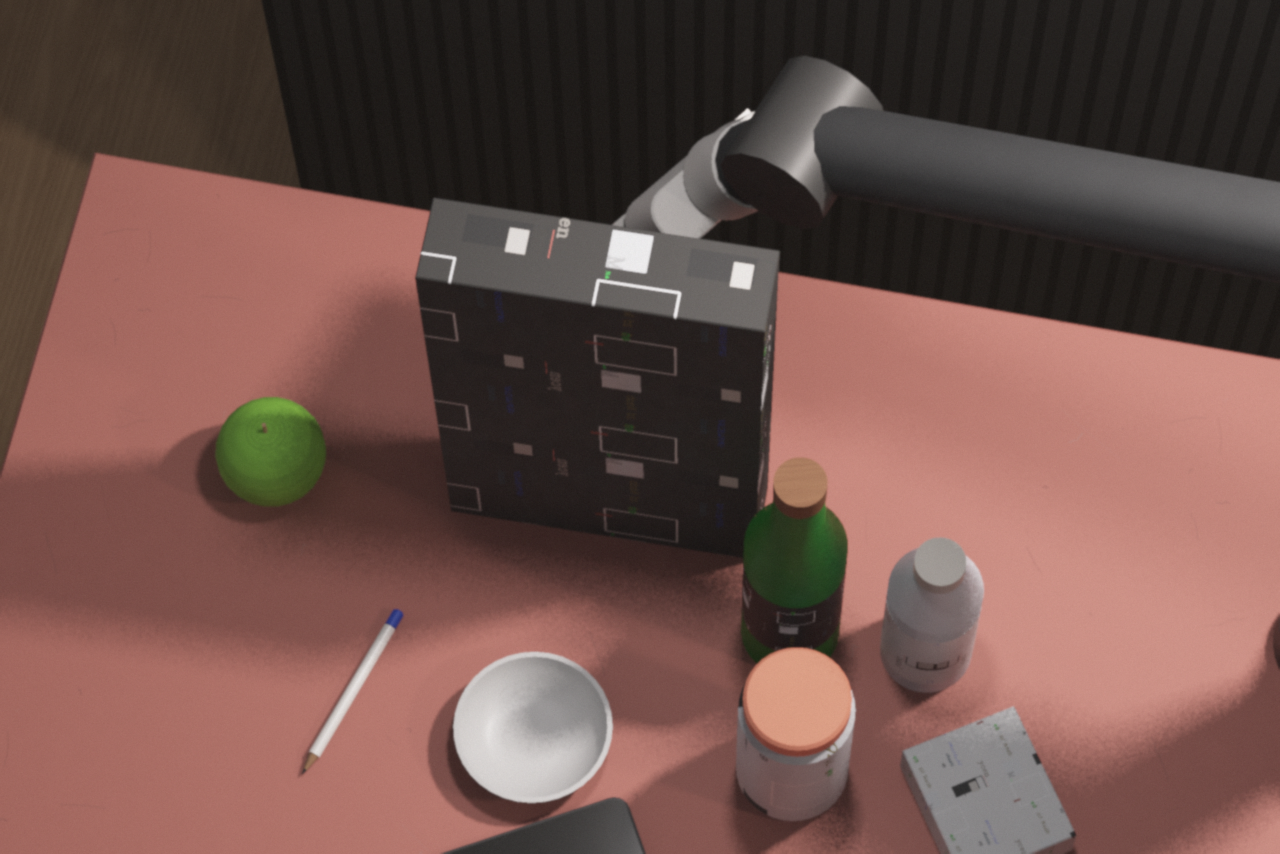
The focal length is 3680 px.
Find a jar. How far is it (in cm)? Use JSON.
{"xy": [794, 734], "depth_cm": 208.1}
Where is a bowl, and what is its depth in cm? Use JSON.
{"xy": [533, 727], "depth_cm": 221.8}
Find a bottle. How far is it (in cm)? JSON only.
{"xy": [794, 566], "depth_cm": 209.0}
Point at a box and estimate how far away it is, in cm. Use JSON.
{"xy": [600, 374], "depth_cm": 205.1}
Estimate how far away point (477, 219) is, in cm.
199.2
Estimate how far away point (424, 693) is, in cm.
223.2
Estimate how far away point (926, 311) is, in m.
2.331
